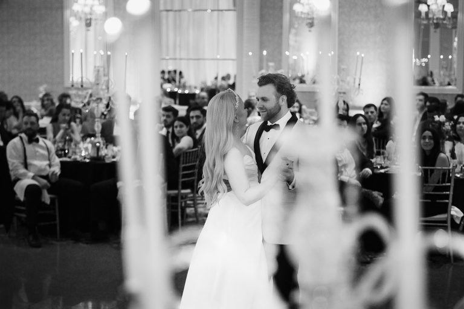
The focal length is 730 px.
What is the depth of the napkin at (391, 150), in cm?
731.2
